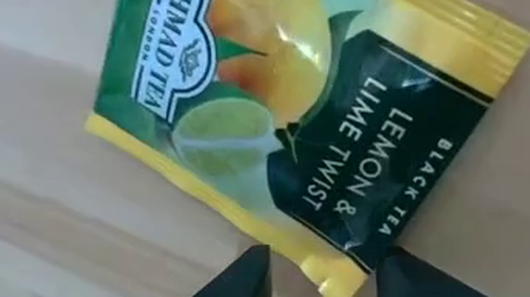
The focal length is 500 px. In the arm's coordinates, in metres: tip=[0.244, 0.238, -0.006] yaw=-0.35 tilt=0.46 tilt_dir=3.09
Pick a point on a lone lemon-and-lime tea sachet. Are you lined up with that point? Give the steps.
Lone lemon-and-lime tea sachet: at (305, 106)
Spot straight below the gripper: (334, 274)
Error right in the image ≈ -0.007 m
Error up in the image ≈ 0.038 m
Image right, in the arm's axes = (cos(yaw), sin(yaw)) = (cos(-0.35), sin(-0.35)) = (0.939, -0.343)
Image up, in the arm's axes = (-sin(yaw), cos(yaw)) = (0.343, 0.939)
Move = error right × image right + error up × image up = -0.007 × (0.939, -0.343) + 0.038 × (0.343, 0.939) = (0.006, 0.038) m
New position = tip + move = (0.244, 0.238) + (0.006, 0.038) = (0.250, 0.276) m
Length of the move = √(0.006² + 0.038²) = 0.038 m
Lined up (within 0.02 m)? 0.038 ≥ 0.02, so no
